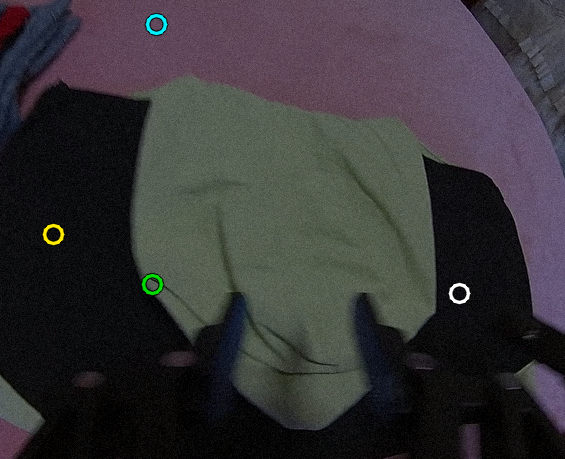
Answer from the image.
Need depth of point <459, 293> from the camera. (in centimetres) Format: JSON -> {"result_cm": 24.0}
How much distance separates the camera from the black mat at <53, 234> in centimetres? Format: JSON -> {"result_cm": 19.1}
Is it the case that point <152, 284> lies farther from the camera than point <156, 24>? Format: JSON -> {"result": false}
